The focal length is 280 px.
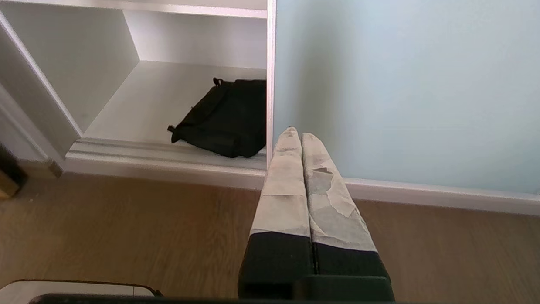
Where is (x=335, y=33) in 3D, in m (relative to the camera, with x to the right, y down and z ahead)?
(0.127, -0.230, 0.547)

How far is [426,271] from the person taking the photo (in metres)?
0.791

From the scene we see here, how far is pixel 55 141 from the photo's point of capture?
863mm

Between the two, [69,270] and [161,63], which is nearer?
[69,270]

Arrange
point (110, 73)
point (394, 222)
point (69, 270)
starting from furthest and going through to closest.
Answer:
point (110, 73) > point (394, 222) > point (69, 270)

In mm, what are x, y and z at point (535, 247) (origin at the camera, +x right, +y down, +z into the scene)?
(830, 297, 855)

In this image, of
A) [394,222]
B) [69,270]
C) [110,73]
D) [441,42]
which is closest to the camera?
[441,42]

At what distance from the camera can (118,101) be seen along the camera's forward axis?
3.502 feet

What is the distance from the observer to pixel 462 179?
82.5 cm

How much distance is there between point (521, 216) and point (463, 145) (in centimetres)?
46.1

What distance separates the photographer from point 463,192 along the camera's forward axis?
2.808ft

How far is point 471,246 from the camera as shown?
84.6 centimetres

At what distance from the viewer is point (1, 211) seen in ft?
2.791

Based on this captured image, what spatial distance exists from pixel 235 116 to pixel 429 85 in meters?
0.550

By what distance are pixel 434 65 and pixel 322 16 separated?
0.843ft

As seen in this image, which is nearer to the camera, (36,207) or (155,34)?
(36,207)

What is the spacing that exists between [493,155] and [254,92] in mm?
731

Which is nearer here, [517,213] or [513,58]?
[513,58]

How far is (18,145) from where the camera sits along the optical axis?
0.844m

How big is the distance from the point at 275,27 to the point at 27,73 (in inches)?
27.93

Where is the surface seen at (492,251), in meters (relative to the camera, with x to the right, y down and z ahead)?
(0.680, 0.306, 0.838)

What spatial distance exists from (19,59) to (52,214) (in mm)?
443

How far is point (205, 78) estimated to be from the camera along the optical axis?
3.899ft
